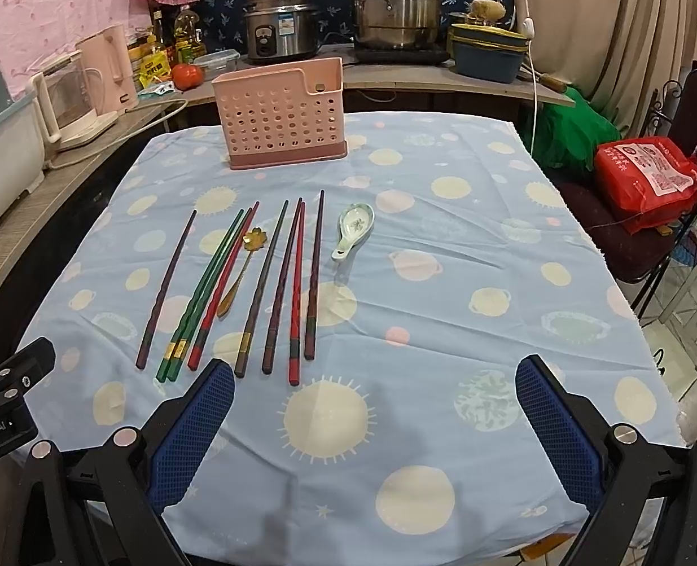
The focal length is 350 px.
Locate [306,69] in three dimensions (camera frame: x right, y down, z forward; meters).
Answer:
(-0.069, -0.318, 0.453)

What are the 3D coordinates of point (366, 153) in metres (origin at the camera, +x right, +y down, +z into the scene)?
(0.026, -0.198, 0.511)

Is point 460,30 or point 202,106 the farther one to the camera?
point 202,106

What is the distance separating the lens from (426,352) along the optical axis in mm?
270

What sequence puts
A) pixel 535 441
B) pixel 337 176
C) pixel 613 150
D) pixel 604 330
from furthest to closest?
pixel 613 150 → pixel 337 176 → pixel 604 330 → pixel 535 441

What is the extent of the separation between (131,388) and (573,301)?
419mm

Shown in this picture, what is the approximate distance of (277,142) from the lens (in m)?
0.48

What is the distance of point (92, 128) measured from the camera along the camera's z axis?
1.859 ft

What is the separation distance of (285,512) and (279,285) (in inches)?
7.96

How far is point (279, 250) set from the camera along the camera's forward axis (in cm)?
36.8

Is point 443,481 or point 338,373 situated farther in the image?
point 338,373

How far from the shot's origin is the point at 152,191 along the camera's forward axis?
19.45 inches

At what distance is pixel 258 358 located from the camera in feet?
0.91

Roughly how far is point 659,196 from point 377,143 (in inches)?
32.97

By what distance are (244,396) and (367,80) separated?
2.513ft

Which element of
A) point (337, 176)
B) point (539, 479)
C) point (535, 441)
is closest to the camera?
point (539, 479)

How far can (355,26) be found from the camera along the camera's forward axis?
855mm

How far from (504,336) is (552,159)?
90.8 centimetres

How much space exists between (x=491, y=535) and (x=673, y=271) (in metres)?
1.65

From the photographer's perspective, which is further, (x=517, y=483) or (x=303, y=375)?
(x=303, y=375)

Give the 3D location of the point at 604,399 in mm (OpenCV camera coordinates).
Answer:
(205, 99, 217)

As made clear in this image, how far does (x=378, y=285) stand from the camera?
0.32m

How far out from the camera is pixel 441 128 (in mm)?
577
